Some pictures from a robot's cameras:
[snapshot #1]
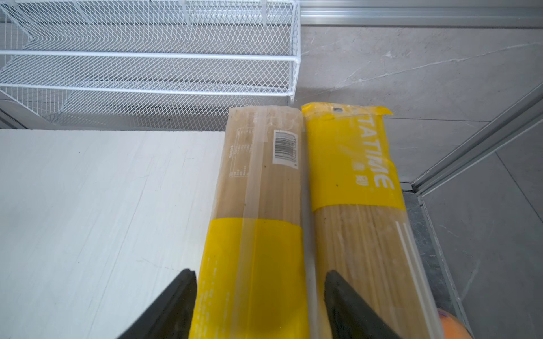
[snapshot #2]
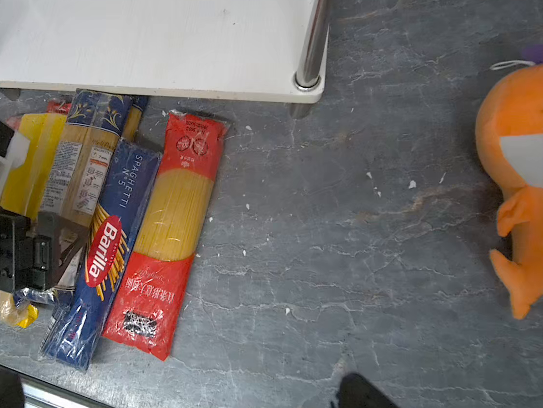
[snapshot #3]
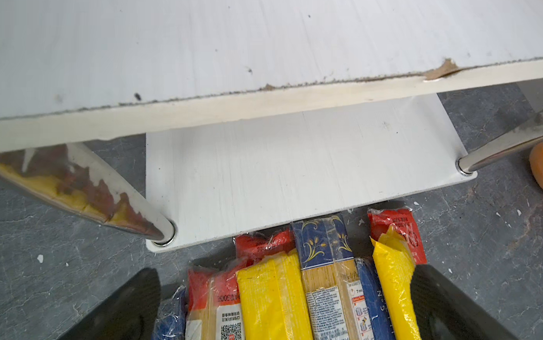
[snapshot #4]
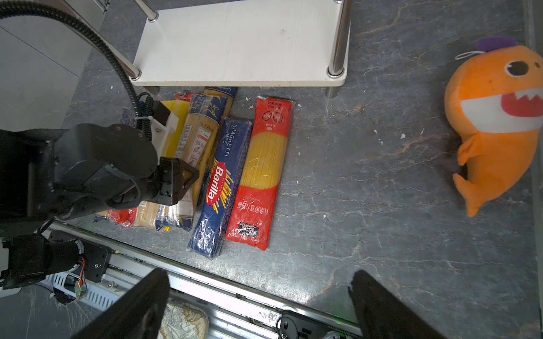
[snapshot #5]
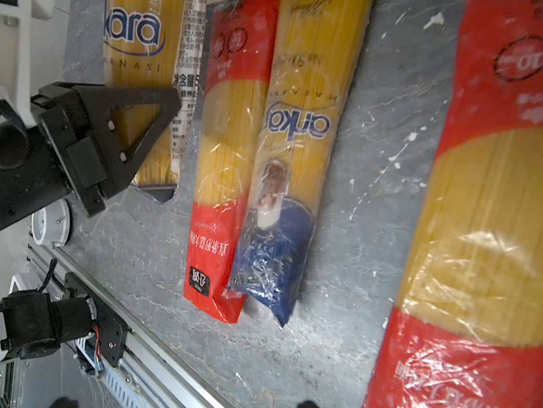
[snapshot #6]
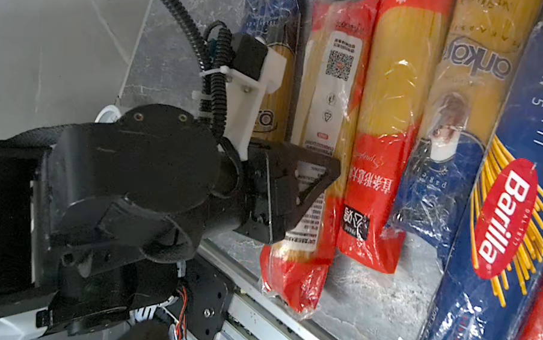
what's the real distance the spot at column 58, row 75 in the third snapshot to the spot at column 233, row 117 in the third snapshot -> 5.1 centimeters.
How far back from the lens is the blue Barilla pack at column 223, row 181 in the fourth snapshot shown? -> 37.7 centimeters.
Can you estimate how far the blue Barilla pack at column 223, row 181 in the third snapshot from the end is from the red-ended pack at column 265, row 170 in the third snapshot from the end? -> 8.4 centimeters.
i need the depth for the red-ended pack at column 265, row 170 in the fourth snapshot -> 37.6 centimeters.
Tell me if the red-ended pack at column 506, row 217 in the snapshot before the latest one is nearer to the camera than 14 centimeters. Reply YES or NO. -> NO.
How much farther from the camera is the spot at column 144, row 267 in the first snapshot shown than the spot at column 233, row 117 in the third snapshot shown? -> 6.9 centimeters.
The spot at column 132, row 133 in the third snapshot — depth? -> 8.6 centimeters.
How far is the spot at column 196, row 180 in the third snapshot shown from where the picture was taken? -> 36.1 centimeters.
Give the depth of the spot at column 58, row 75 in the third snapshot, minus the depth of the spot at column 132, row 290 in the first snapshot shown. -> -7.4 centimeters.
